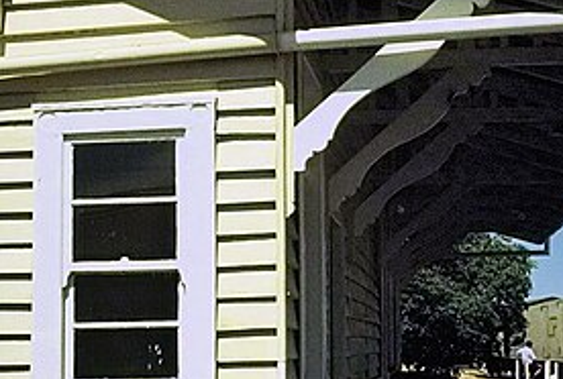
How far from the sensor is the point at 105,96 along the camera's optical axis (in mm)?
6422

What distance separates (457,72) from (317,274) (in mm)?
1405

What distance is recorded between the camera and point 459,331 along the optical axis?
2233 inches

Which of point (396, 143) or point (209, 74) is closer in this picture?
point (209, 74)

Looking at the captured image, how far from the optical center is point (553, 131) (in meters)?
11.7

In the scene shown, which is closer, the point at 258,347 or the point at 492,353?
the point at 258,347

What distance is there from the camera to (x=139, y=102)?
20.9 ft

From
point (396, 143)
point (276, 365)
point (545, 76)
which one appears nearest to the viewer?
point (276, 365)

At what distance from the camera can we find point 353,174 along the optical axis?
779 cm

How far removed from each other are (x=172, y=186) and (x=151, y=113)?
1.17 ft

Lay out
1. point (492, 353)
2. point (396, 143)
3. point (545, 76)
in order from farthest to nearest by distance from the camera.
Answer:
point (492, 353)
point (545, 76)
point (396, 143)

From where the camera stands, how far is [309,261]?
304 inches

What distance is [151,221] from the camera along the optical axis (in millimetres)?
6325

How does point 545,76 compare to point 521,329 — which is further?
point 521,329

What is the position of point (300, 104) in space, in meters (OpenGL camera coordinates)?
(0.10, 0.43, -6.92)

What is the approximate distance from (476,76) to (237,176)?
212 cm

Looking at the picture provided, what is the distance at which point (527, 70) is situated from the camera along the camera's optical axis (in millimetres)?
9232

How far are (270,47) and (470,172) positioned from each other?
838 cm

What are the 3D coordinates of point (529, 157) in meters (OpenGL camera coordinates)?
(2.37, 0.30, -13.24)

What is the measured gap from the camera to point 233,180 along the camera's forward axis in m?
6.23

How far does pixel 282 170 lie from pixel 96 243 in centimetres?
96

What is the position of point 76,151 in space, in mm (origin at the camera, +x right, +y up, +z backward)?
(-980, 181, -6441)

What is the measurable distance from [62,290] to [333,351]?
3.12 meters
